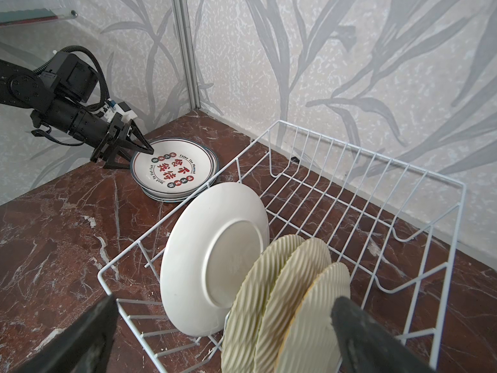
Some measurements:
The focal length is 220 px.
The distance from the camera to the plain white ceramic dish at x=217, y=241 comes out to 0.268 meters.
The horizontal offset in the image from the tool tip to the plain white ceramic dish at x=217, y=241 is 0.008 meters left.
